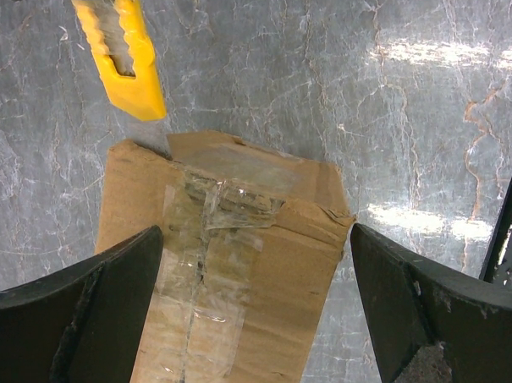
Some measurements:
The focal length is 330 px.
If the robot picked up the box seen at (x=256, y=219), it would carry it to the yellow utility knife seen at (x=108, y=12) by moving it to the left in the frame.
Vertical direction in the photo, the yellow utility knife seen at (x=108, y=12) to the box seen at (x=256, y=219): down.
